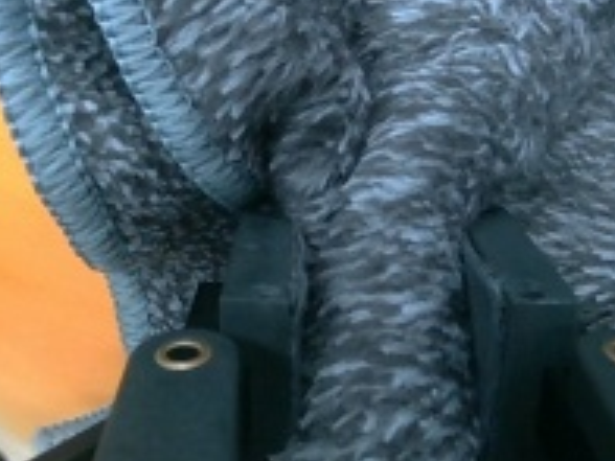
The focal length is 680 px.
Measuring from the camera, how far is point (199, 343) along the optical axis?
73mm

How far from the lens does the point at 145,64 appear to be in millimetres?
83

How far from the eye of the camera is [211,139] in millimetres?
86

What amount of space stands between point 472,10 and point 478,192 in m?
0.025

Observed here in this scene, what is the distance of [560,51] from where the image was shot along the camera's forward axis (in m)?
0.096

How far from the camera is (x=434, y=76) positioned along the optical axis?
0.091 meters

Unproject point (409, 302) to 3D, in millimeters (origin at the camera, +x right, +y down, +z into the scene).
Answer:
(12, 9, 83)

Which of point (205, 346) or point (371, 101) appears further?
point (371, 101)

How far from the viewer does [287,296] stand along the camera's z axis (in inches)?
2.95

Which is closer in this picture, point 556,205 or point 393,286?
point 393,286

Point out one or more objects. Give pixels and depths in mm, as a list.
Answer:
- grey fuzzy cloth (400,139): 89 mm

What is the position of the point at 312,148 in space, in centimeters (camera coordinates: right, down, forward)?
(0.1, -1.1, 9.2)

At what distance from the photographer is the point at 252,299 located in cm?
7.5

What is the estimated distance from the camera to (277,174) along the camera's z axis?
92 mm

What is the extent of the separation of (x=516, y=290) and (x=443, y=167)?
20mm

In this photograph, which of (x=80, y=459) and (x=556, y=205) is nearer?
(x=80, y=459)

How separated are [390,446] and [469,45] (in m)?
0.053

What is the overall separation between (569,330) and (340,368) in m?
0.026
